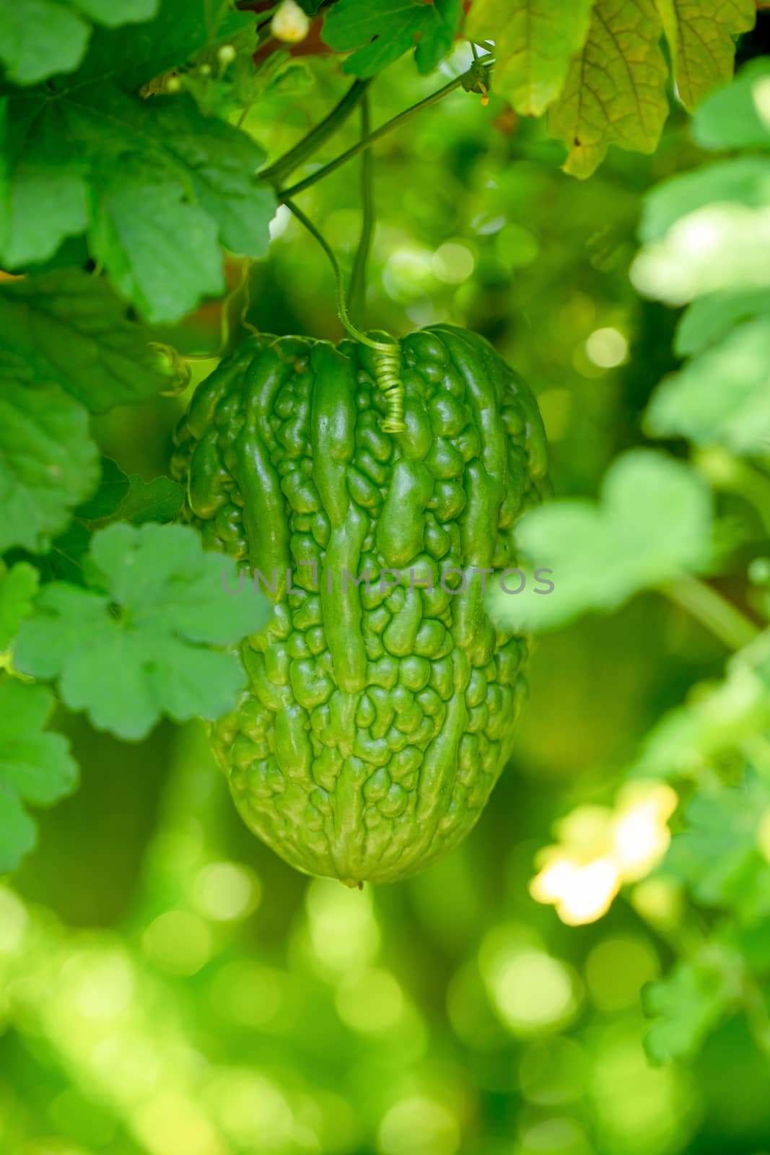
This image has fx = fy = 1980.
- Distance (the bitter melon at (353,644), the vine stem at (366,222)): 14.0 centimetres
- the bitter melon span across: 8.1 centimetres
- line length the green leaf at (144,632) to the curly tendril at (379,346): 13.5 centimetres
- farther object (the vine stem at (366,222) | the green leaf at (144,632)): the vine stem
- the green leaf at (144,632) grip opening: 6.0 centimetres
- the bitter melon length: 15.4 centimetres
